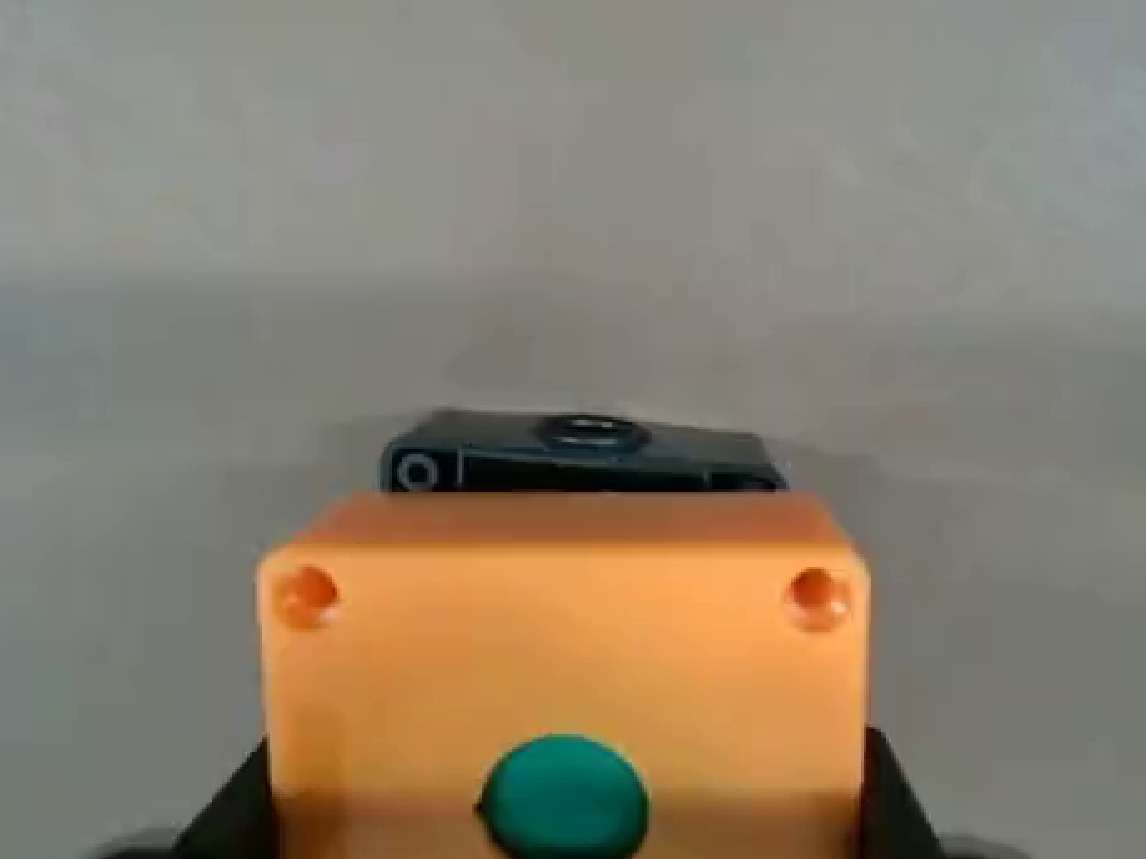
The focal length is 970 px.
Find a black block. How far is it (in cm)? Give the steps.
Position in the image: (582, 453)
Opposite edges: (385, 450), (767, 450)
Span in the image = 767 - 385 = 382 px
Physical span ~ 7.0 cm
Depth = focal length * physical span / span in the image = 970 * 7.0 / 382 = 17.8 cm
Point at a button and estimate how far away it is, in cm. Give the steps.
Position in the image: (563, 805)
Opposite edges: (488, 781), (645, 833)
Span in the image = sqrt((645 - 488)**2 + (833 - 781)**2) = 165 px
Physical span ~ 2.1 cm
Depth = focal length * physical span / span in the image = 970 * 2.1 / 165 = 12.3 cm
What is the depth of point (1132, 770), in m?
0.208
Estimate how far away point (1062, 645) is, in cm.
20.3
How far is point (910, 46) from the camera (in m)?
0.181
